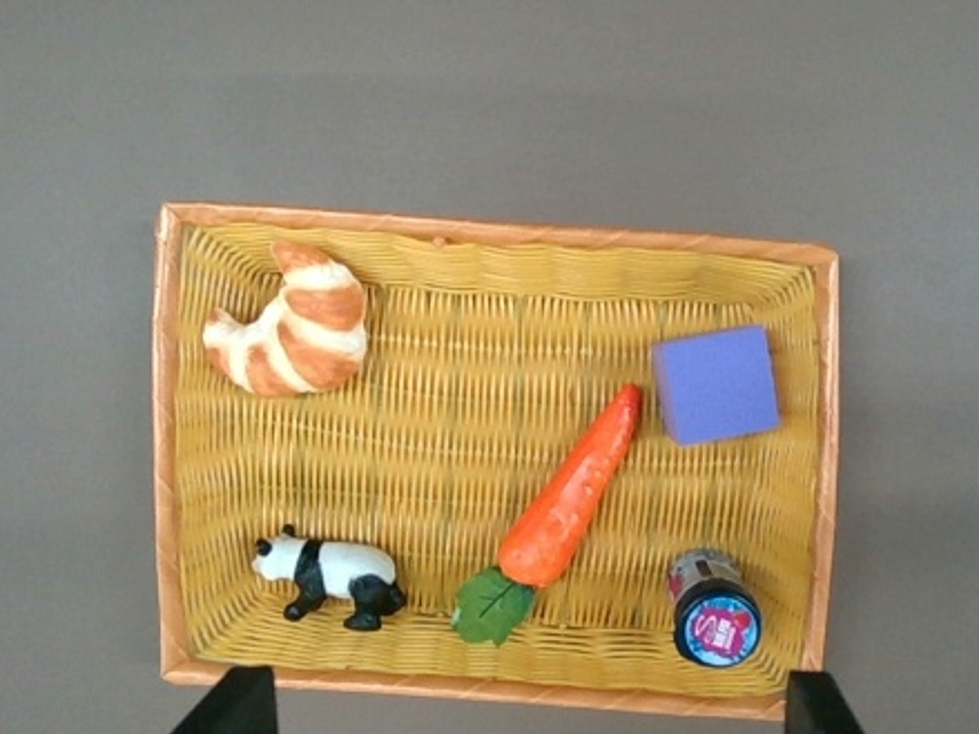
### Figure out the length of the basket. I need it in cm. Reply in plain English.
It's about 39.8 centimetres long.

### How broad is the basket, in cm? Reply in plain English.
About 27.7 centimetres.

